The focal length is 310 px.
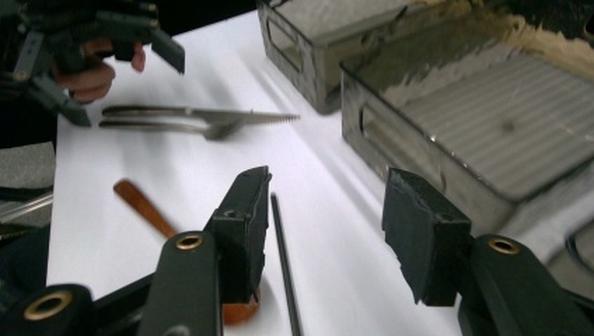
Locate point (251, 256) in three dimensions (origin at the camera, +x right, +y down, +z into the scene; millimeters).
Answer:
(-11, 22, 75)

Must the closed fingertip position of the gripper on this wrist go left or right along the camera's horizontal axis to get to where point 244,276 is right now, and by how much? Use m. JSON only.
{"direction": "left", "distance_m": 0.022}

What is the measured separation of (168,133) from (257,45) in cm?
18.4

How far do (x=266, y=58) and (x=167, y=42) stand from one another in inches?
5.93

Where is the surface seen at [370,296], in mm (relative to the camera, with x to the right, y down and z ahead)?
(46, 81, 191)

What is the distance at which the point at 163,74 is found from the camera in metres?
0.400

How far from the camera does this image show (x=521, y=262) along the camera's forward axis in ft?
0.202

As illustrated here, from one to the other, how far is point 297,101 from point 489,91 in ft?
0.632

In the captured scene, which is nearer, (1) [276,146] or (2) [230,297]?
(2) [230,297]

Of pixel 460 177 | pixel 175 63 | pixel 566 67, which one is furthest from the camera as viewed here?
pixel 566 67

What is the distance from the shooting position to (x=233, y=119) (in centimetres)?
31.7

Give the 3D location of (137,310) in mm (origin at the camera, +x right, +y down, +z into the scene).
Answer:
(-35, 31, 66)

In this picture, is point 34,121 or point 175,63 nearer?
point 175,63

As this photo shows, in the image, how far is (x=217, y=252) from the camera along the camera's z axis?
0.226 feet

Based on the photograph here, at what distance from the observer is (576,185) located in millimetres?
170

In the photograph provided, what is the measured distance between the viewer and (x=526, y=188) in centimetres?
22.4

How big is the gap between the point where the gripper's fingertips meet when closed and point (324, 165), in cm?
15.4

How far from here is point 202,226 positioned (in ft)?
0.794

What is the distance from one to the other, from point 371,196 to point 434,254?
0.169 m

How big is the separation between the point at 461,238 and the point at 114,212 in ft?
0.906

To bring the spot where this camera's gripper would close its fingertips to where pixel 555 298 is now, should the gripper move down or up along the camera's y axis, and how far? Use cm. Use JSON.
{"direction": "down", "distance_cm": 1.6}

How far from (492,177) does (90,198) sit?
343mm

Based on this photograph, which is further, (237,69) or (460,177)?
(237,69)

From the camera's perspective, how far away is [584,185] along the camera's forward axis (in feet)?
0.600

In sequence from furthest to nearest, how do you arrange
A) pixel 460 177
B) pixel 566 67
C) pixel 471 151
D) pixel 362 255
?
pixel 566 67 > pixel 471 151 > pixel 362 255 > pixel 460 177

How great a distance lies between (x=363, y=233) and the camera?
220mm

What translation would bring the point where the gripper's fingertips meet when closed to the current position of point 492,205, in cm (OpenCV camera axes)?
(8.6, 1.2, 3.5)
